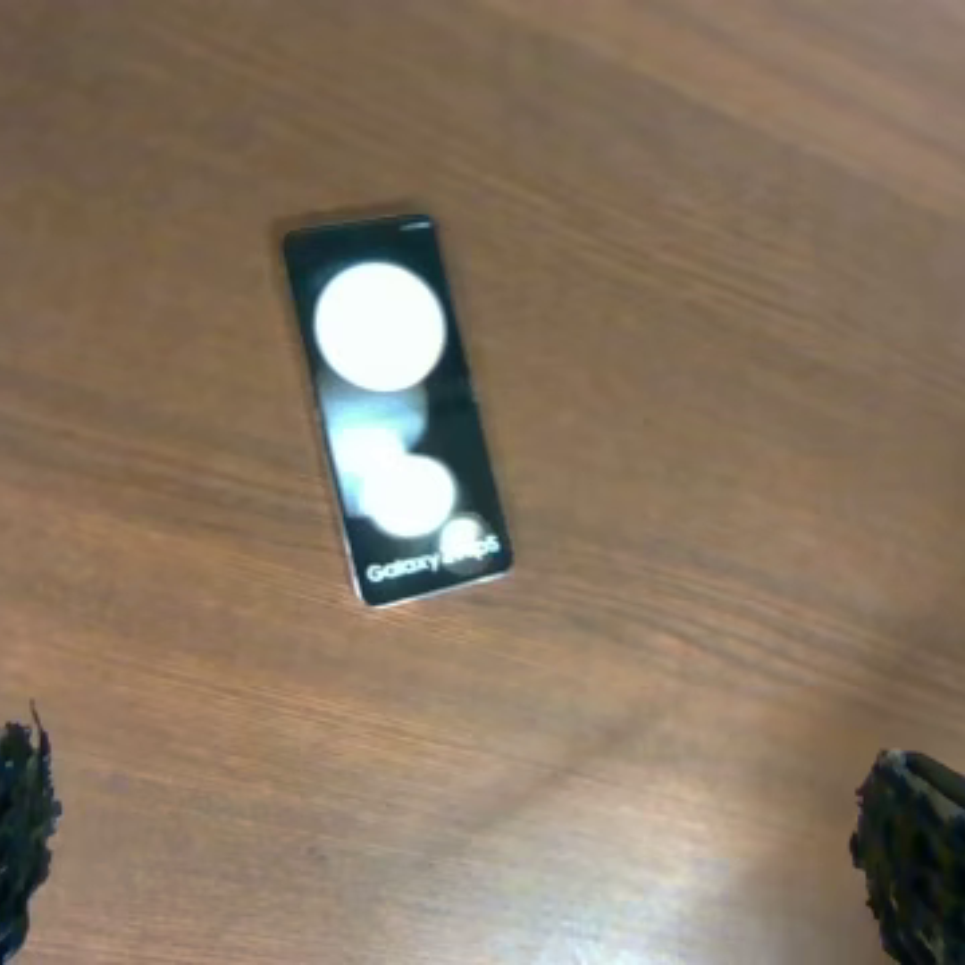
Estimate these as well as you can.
The physical length of the phone comes to roughly 0.167 metres.
To fit around the phone, the fingers should spread 0.071 metres.
The distance from the camera to the phone is 0.386 metres.
